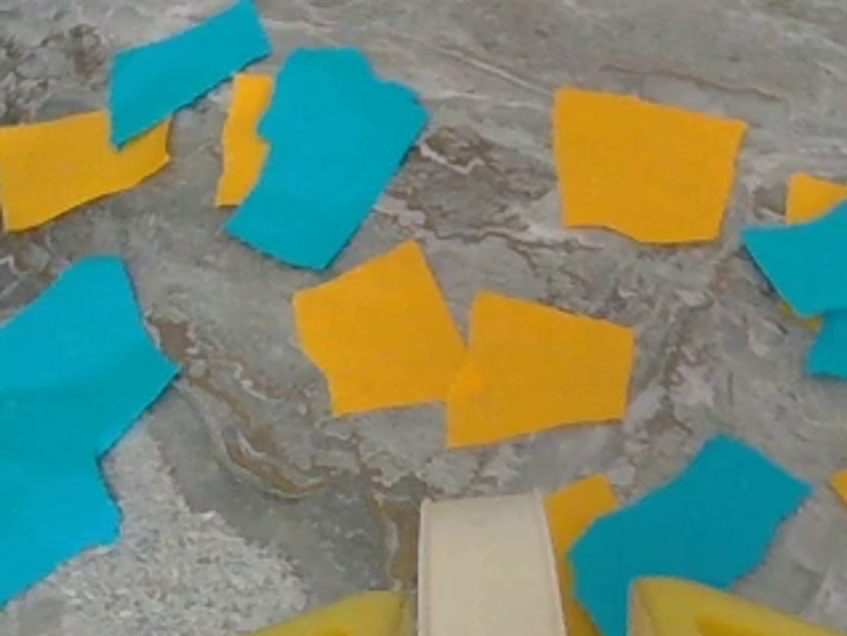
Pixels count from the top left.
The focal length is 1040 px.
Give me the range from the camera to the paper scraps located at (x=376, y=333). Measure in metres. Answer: 0.325 m
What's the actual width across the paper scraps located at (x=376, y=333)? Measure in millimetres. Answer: 42 mm
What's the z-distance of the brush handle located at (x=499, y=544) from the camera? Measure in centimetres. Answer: 10.3 cm
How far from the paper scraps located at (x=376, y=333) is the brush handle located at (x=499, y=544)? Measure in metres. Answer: 0.225 m
